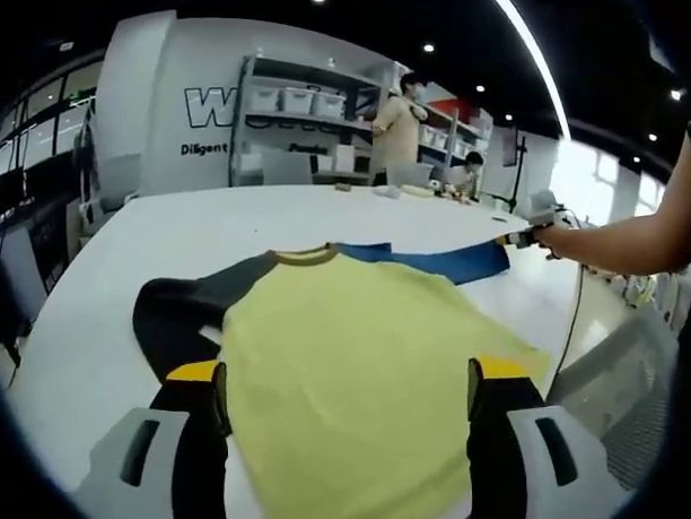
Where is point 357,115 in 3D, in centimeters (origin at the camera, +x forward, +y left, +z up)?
(277.5, -14.8, 190.1)

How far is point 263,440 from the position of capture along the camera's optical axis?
5.55 inches

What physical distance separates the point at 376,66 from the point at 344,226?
303.7 cm

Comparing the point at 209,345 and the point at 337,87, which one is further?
the point at 337,87

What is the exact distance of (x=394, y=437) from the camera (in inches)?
6.16

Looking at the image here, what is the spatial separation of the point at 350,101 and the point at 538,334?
328.0cm

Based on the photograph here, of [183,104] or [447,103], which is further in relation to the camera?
[447,103]

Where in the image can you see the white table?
(86,291)

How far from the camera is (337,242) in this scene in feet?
1.72

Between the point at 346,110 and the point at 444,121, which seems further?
the point at 444,121

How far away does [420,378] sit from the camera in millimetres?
216

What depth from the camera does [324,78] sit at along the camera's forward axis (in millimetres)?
2108

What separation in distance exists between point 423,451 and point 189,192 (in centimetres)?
108.8

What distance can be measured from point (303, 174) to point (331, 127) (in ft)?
3.92

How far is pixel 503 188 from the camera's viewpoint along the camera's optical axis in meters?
4.47

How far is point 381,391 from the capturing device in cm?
19.9

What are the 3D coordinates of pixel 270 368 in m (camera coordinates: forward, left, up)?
(0.207, 0.073, -0.104)

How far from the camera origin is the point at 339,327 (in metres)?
0.28
